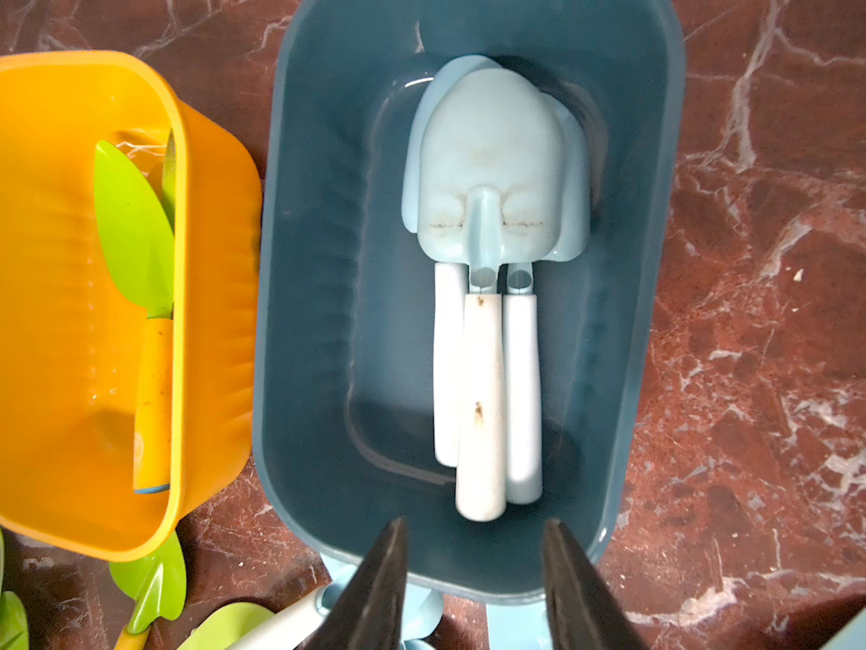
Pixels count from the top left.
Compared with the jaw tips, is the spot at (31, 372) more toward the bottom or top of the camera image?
top
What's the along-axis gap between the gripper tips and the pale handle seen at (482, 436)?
around 7.2 centimeters
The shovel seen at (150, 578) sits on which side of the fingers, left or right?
left
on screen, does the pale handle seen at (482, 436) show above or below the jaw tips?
above
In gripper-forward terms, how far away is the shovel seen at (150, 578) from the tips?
around 9.8 centimeters
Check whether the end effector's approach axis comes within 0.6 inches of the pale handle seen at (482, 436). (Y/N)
N
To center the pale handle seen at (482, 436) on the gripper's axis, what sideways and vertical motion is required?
right by 0.3 centimeters, down by 3.4 centimeters
